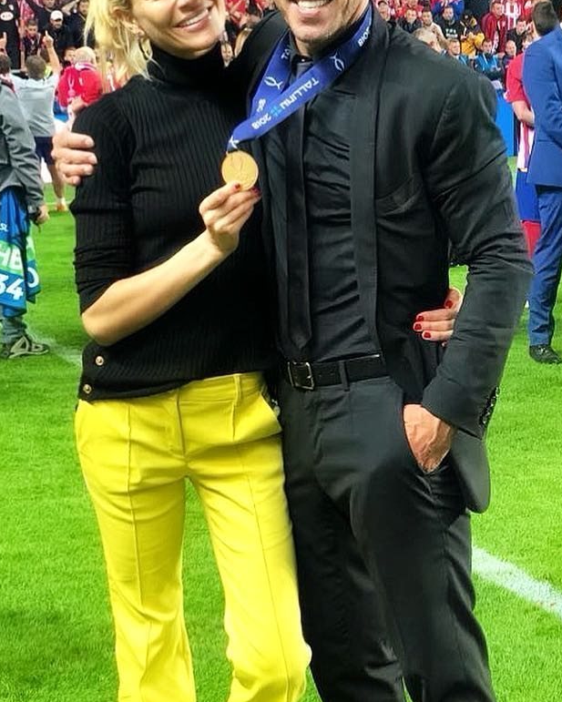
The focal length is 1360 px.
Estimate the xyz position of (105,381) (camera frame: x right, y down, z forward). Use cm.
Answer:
(-33, 6, 258)

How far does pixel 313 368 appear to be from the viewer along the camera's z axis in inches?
97.0

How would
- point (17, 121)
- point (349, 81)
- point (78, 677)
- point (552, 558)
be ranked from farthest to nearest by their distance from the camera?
point (17, 121) > point (552, 558) > point (78, 677) > point (349, 81)

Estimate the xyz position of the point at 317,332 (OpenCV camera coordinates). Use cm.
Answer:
(7, -3, 245)

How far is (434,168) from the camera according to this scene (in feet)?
7.55

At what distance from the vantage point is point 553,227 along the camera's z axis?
7378 millimetres

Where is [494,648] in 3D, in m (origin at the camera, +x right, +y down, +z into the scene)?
(0.62, 0.86, 3.93)

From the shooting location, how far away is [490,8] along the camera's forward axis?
81.0 feet

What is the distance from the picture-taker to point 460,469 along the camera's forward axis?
243cm

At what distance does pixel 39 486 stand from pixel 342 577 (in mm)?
3266

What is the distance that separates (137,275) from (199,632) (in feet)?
6.37

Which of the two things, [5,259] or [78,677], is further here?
[5,259]

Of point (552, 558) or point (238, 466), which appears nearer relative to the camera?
point (238, 466)

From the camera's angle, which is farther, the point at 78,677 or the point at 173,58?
the point at 78,677

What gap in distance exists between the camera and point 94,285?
8.17 ft

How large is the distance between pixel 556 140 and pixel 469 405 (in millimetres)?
5122

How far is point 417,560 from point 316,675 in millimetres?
416

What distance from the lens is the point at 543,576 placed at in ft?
14.6

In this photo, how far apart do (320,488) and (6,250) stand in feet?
18.6

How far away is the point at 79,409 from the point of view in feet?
8.76

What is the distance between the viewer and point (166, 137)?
97.4 inches

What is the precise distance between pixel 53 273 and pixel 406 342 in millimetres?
8721

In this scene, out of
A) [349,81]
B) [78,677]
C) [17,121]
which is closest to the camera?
[349,81]
